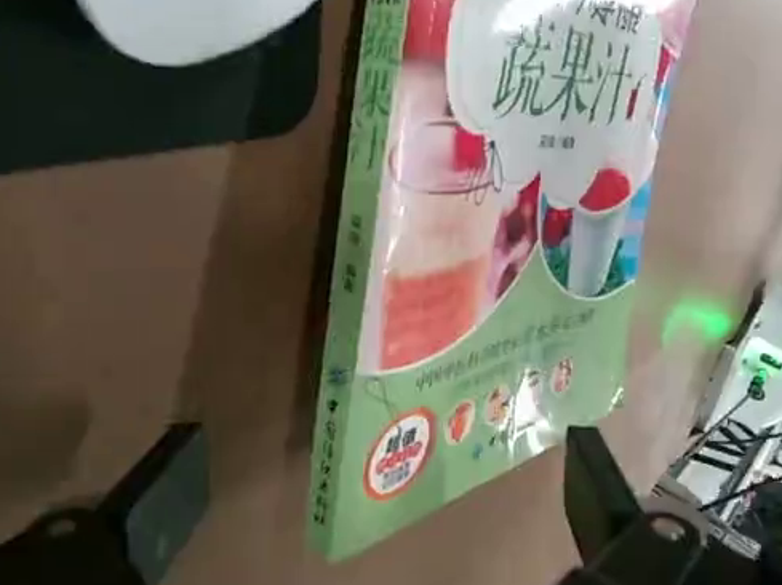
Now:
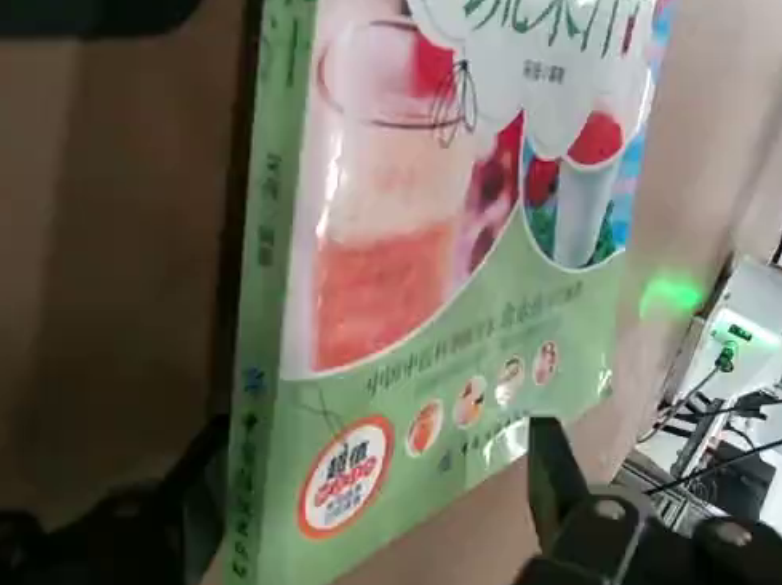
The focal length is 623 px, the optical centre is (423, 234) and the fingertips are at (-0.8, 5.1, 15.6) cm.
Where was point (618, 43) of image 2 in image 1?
[622, 112]
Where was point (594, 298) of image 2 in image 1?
[605, 322]
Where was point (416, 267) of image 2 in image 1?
[455, 295]
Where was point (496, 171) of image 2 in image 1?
[518, 220]
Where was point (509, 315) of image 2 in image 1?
[529, 334]
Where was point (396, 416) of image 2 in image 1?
[437, 410]
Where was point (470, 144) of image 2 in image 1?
[498, 201]
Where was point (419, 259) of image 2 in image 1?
[458, 289]
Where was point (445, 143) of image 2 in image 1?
[478, 202]
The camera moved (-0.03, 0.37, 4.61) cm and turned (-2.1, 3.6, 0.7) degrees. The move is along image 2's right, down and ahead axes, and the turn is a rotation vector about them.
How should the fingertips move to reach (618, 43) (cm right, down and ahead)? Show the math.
Same point in image 1: (622, 112)
Lens distortion: small
Without the rotation = (622, 112) rotated by (2.1, -3.6, -0.7) degrees = (579, 88)
Disparity in y = 88 - 43 = 45 px
Pixels from centre = 88 - 234 = -146 px
Depth = (focal length · move down - pixels from centre · move ahead) / disparity = (623 · 0.37 - (-146) · 4.61) / 45 = (230.51 - (-673.06)) / 45 = 903.57 / 45 = 20.1 cm
Right of the camera = (x - centre x) · depth / focal length = (618 - 423) · 20.1 / 623 = 6.3 cm
Down from the camera = (y - centre y) · depth / focal length = (43 - 234) · 20.1 / 623 = -6.2 cm
From the fingertips = (right, down, depth) - fingertips = (6.3, -6.2, 20.1) - (-0.8, 5.1, 15.6) = (7.1, -11.3, 4.5) cm
Between the fingers? no
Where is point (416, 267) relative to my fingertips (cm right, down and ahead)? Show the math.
Same point in image 1: (455, 295)
Lens distortion: small
Without the rotation = (455, 295) rotated by (2.1, -3.6, -0.7) degrees = (416, 272)
Disparity in y = 272 - 267 = 5 px, too small to triangulate
Estimated depth ≈ 14.2 cm
Right of the camera = (x - centre x) · depth / focal length = (416 - 423) · 14.2 / 623 = -0.2 cm
Down from the camera = (y - centre y) · depth / focal length = (267 - 234) · 14.2 / 623 = 0.8 cm
From the fingertips = (right, down, depth) - fingertips = (-0.2, 0.8, 14.2) - (-0.8, 5.1, 15.6) = (0.6, -4.3, -1.4) cm
Between the fingers? no
